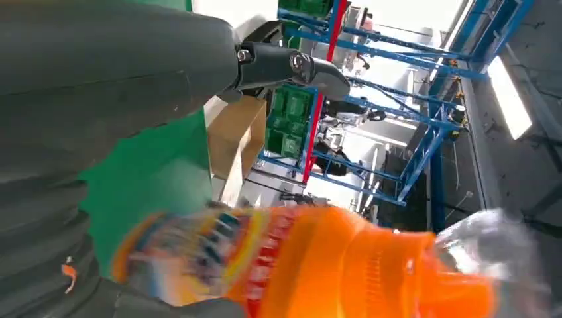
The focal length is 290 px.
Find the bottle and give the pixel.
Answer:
(332, 265)

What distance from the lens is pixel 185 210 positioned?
2.924 feet
